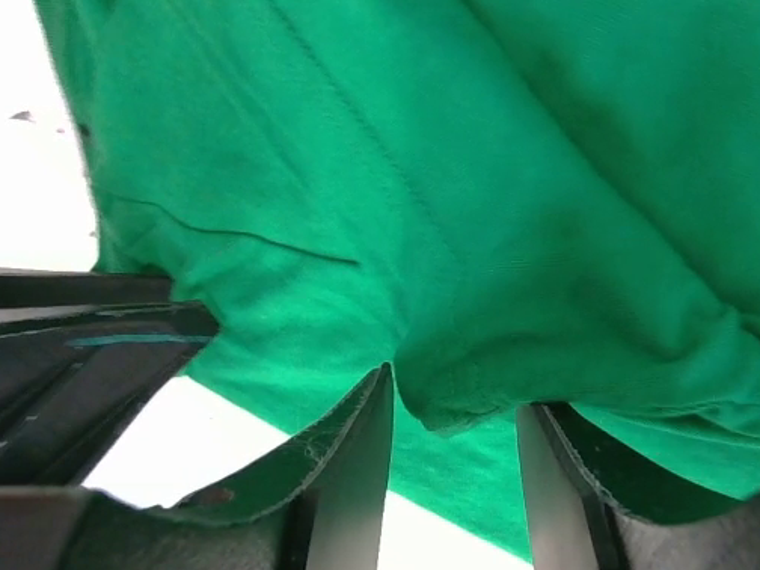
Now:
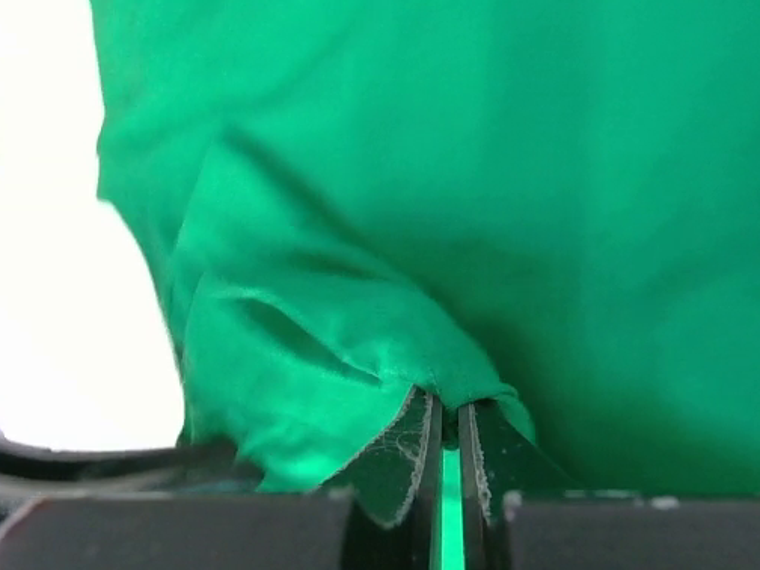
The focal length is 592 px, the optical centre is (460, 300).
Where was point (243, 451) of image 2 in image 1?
[181, 289]
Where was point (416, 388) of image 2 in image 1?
on the gripper
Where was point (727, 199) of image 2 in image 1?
out of view
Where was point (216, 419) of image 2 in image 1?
[141, 239]
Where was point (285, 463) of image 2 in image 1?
[252, 299]
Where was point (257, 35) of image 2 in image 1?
out of view
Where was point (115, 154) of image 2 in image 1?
out of view
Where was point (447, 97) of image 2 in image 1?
out of view
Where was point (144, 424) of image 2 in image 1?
[41, 256]
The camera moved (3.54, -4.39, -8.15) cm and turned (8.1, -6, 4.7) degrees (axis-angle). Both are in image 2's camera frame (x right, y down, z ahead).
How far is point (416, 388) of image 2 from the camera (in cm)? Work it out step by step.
In image 1: it moves with the camera, so can't triangulate
Estimated depth ≈ 12.7 cm
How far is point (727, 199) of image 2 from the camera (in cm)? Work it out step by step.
In image 1: out of view, so can't triangulate
Estimated depth ≈ 13.1 cm
